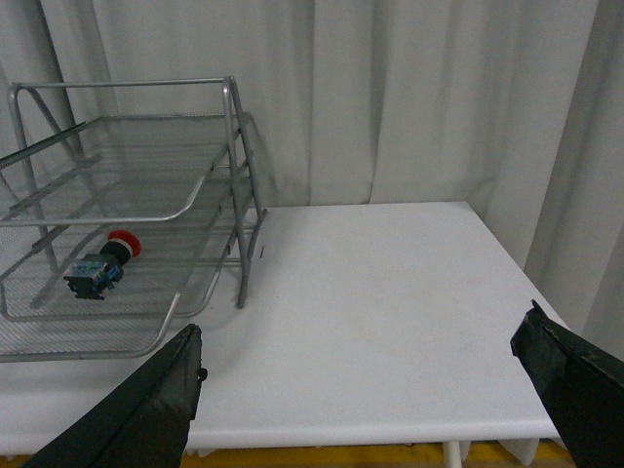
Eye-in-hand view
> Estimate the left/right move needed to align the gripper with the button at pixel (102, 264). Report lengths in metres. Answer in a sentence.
The lateral shift required before the jaws line up with the button at pixel (102, 264) is 0.235 metres left.
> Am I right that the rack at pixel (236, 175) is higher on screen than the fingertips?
Yes.
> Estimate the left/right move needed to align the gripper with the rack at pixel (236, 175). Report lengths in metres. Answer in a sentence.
The lateral shift required before the jaws line up with the rack at pixel (236, 175) is 0.107 metres left.
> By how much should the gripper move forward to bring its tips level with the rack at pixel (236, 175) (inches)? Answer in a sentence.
Counting only the direction the gripper points, the rack at pixel (236, 175) is ahead of the jaw tips by 15.6 inches.
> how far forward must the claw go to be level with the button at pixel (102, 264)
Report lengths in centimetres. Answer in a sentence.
The fingertips would draw level with the button at pixel (102, 264) after a forward move of 26.9 centimetres.
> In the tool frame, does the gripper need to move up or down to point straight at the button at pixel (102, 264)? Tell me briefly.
Shift down.
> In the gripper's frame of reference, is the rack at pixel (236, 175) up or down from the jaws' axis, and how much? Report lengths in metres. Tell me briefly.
Go 0.109 metres down.
